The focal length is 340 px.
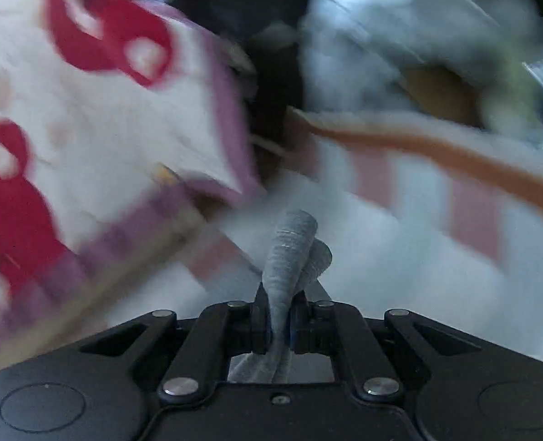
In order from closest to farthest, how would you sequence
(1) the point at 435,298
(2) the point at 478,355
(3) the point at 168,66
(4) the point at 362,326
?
1. (2) the point at 478,355
2. (4) the point at 362,326
3. (1) the point at 435,298
4. (3) the point at 168,66

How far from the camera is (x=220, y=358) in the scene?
0.07 meters

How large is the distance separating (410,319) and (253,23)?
354 mm

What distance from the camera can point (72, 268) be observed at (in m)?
0.40

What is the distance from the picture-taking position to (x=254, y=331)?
9.6cm

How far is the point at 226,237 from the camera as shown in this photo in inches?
17.44

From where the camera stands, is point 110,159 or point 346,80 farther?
point 110,159

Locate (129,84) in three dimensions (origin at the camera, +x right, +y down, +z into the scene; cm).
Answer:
(-16.8, -16.0, 35.6)

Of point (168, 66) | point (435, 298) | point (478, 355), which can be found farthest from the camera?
point (168, 66)

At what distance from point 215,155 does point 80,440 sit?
0.37 m

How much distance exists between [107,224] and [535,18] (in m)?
0.51

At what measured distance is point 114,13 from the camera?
29.5cm

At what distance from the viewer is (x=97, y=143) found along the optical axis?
0.38 m

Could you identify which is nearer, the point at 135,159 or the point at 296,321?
the point at 296,321

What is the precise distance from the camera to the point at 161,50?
315mm

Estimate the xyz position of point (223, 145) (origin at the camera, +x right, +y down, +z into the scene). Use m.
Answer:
(-0.054, -0.083, 0.372)

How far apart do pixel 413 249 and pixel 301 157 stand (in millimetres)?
228

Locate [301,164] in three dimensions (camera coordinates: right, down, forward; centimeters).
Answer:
(4.2, -7.9, 47.8)

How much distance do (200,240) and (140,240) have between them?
0.09 meters

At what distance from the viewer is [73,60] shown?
318mm

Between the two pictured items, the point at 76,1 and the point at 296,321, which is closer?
the point at 296,321

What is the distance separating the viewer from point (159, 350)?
0.08 m

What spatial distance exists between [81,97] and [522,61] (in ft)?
1.47
